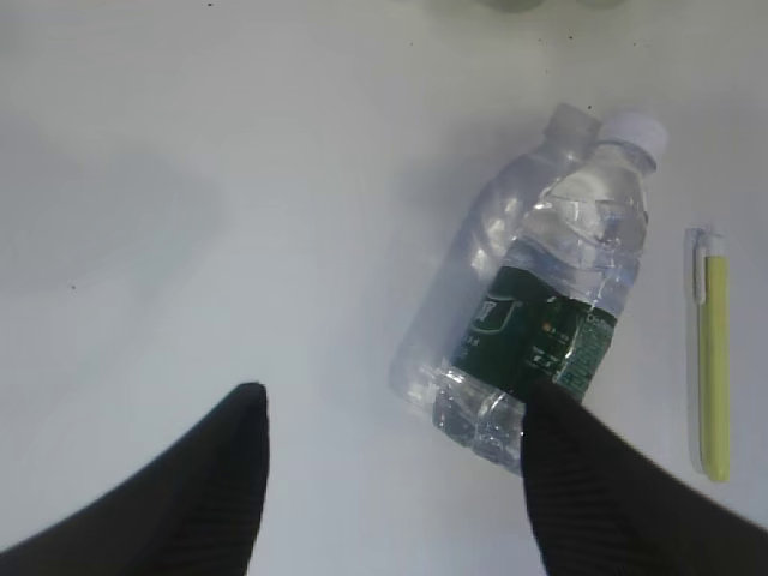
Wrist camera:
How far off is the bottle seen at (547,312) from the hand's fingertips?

153 mm

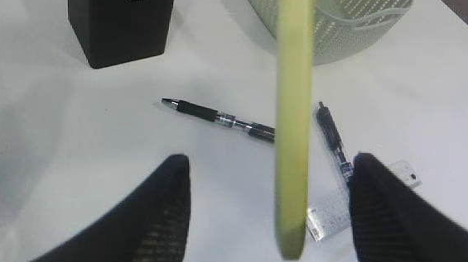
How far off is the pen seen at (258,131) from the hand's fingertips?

266 mm

